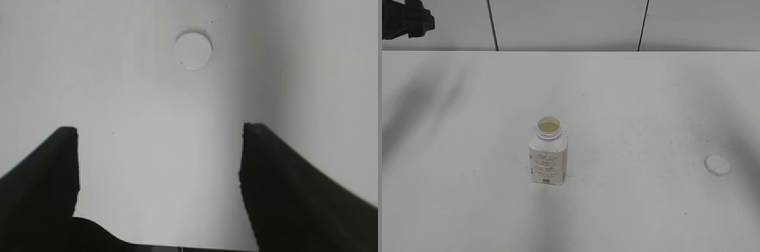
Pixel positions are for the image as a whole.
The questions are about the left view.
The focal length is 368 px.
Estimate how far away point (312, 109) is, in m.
0.37
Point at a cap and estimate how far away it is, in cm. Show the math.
Position in the image: (193, 50)
Opposite edges: (193, 32), (193, 70)
Span in pixels = 70 - 32 = 38 px
Actual span ≈ 3.9 cm
Distance from the camera = focal length × actual span / span in pixels = 368 × 3.9 / 38 = 37.8 cm
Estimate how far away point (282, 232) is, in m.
0.09
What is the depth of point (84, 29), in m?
0.39
